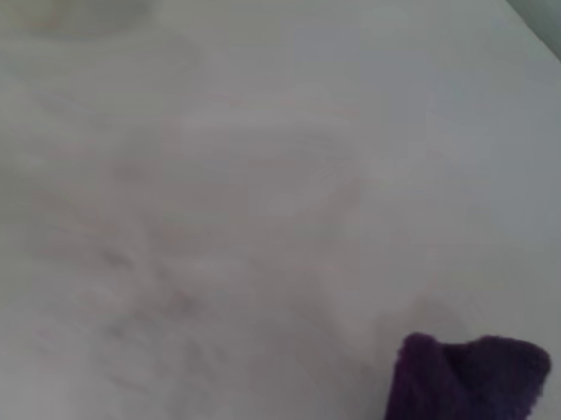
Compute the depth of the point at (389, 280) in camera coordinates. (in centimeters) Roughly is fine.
23 centimeters.
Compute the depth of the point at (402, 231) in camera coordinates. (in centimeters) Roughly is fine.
24 centimeters.
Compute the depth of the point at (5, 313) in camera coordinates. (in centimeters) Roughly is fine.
20 centimeters.
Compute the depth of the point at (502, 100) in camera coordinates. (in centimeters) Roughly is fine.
29 centimeters.
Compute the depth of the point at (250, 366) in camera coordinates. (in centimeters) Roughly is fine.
21 centimeters.
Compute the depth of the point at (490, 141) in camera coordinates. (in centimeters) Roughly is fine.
27 centimeters.
